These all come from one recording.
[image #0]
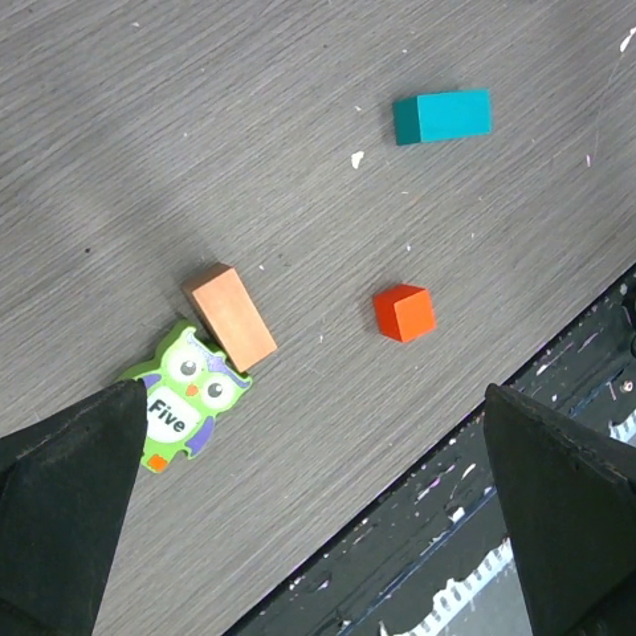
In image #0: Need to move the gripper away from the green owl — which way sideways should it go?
right
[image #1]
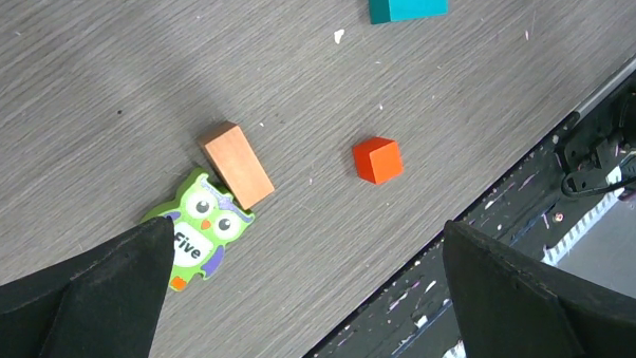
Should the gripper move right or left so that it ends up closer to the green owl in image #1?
left
